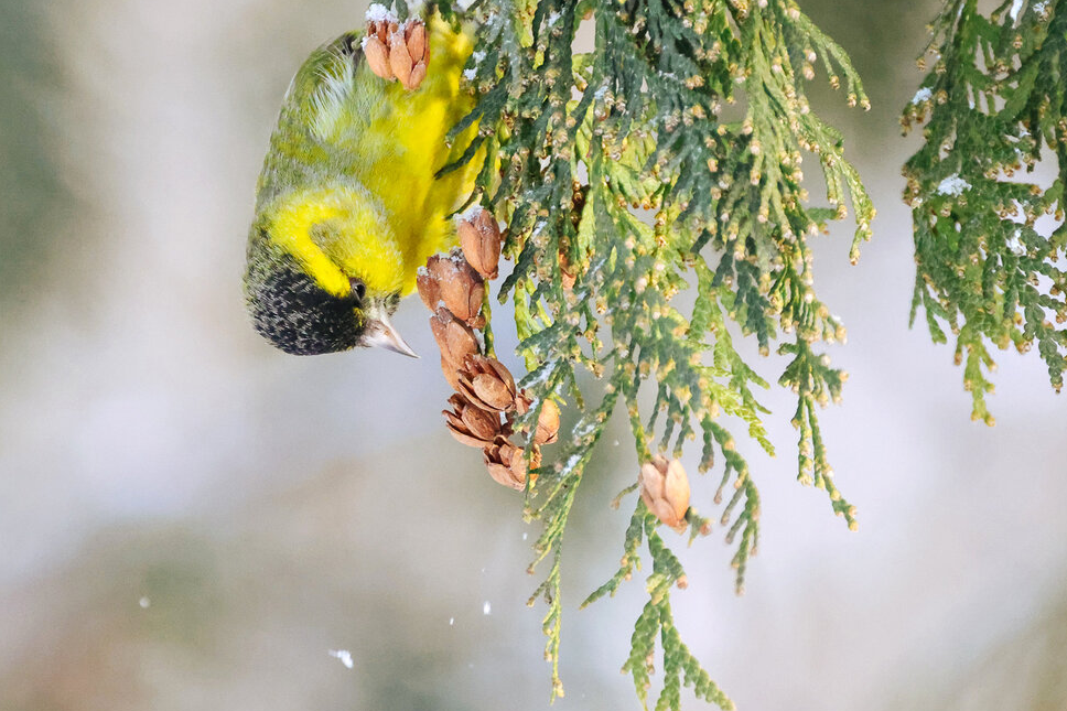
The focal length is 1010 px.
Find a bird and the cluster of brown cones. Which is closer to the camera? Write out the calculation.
Bird: at (358, 186), depth: about 17.4 cm
Cluster of brown cones: at (475, 370), depth: about 13.9 cm
Depths: 13.9 < 17.4
Closer to the camera: cluster of brown cones
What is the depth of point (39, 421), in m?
0.223
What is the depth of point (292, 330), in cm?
17.7
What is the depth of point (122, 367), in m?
0.230
